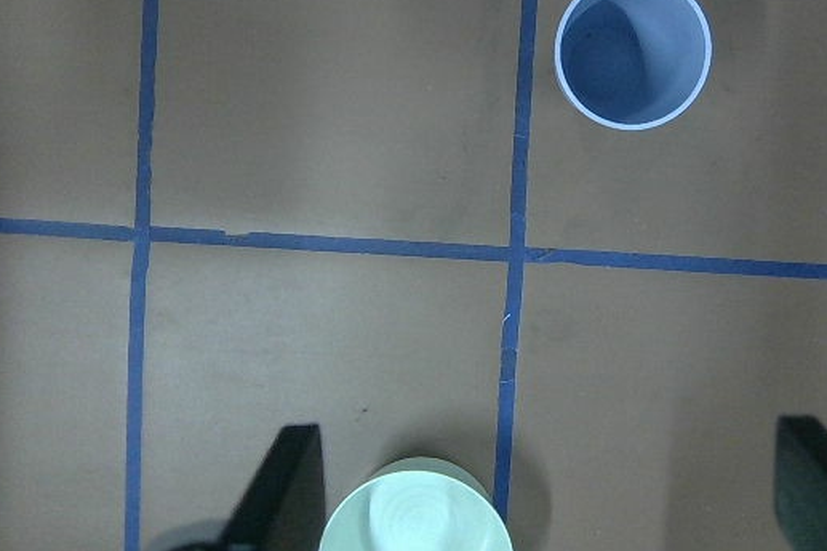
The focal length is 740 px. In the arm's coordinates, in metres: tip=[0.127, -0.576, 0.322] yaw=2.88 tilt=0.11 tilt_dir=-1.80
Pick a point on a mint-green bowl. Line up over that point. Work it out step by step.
Mint-green bowl: pixel (415, 518)
Where the gripper would land: (515, 262)
Error right in the image ≈ -0.071 m
Error up in the image ≈ -0.168 m
Image right, in the arm's axes = (cos(yaw), sin(yaw)) = (cos(2.88), sin(2.88)) = (-0.966, 0.259)
Image up, in the arm's axes = (-sin(yaw), cos(yaw)) = (-0.259, -0.966)
Move = error right × image right + error up × image up = -0.071 × (-0.966, 0.259) + (-0.168) × (-0.259, -0.966) = (0.112, 0.144) m
Goal = tip + move = (0.127, -0.576) + (0.112, 0.144) = (0.239, -0.432) m
Distance to move = √(0.112² + 0.144²) = 0.182 m
Lined up before the move (within 0.02 m)? 0.182 ≥ 0.02, so no
